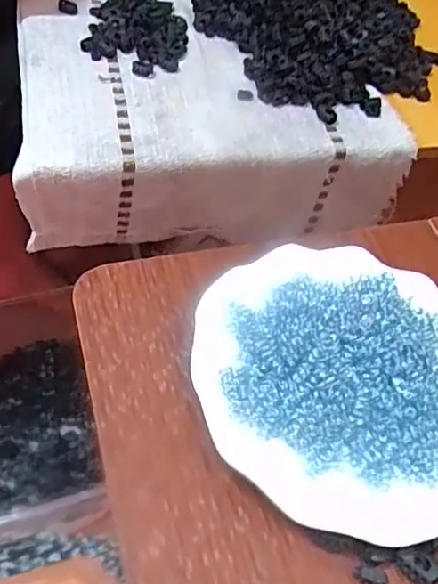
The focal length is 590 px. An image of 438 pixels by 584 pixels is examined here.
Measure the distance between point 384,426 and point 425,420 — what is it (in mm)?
25

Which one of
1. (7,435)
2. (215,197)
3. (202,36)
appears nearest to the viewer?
(215,197)

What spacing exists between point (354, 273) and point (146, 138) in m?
0.24

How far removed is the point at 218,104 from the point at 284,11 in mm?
150

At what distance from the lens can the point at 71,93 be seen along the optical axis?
0.56m

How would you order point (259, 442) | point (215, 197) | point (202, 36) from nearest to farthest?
point (259, 442) → point (215, 197) → point (202, 36)

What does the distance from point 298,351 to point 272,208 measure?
0.29 m

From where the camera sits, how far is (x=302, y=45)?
618 mm

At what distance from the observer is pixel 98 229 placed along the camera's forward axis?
586 mm

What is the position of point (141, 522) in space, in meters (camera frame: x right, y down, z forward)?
(-0.042, 0.123, 0.324)

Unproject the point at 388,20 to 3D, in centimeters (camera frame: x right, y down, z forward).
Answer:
(20.6, -33.1, 70.8)

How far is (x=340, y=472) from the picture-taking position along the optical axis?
0.34 m

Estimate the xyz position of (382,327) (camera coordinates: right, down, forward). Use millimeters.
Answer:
(99, 21, 368)

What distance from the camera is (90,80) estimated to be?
0.58 meters

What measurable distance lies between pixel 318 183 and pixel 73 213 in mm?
247

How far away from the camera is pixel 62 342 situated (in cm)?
91.8

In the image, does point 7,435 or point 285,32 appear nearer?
point 285,32

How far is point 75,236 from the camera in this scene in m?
0.59

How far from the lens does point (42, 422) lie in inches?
34.45

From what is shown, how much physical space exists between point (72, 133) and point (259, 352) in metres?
0.29

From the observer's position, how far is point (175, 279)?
0.42 meters

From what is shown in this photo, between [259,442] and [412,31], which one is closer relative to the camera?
[259,442]

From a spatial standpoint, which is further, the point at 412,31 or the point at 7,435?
the point at 7,435
